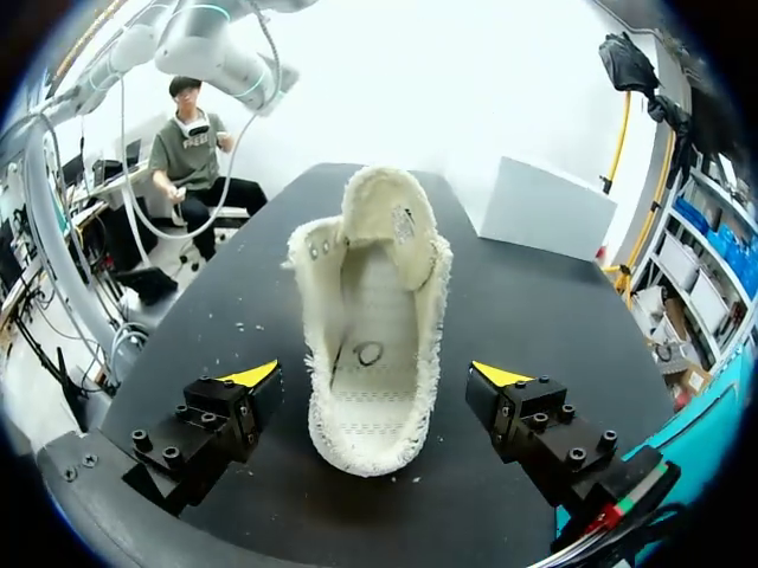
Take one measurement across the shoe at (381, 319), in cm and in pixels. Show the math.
Physical size ≈ 7.9 cm
Edge pixels: (304, 330), (444, 311)
Size in the image = √((444 − 304)² + (330 − 311)²) = 141 px
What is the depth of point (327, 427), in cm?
10.7
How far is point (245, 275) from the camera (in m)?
0.27
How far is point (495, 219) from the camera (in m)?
0.37
